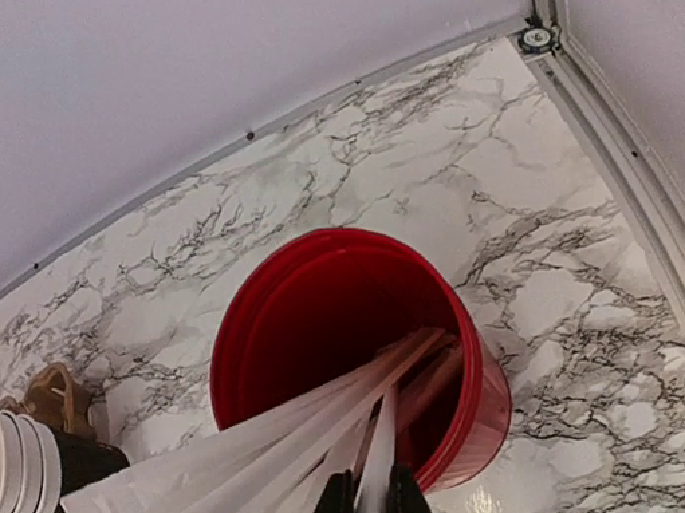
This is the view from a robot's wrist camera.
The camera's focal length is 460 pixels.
The camera is separated from the spot at pixel column 66, row 28 by 13.3 in.
Measured in 3D, the distance from the spot at pixel column 66, row 28 to the spot at pixel column 424, row 201 is 14.1 in.
A string stretched from the spot at pixel column 637, row 129 to the spot at pixel column 78, row 281 would measure 24.7 in.
Between the spot at pixel column 160, row 259 and the spot at pixel column 424, row 201, the one lying at greater depth is the spot at pixel column 160, row 259.
The image puts the spot at pixel column 682, row 113 at a depth of 10.2 in.
Of the two, the spot at pixel column 637, row 129 and the spot at pixel column 78, row 281, the one nearest the camera is the spot at pixel column 637, row 129.
Seen from the camera, the spot at pixel column 380, row 56 lies at a depth of 17.3 in.
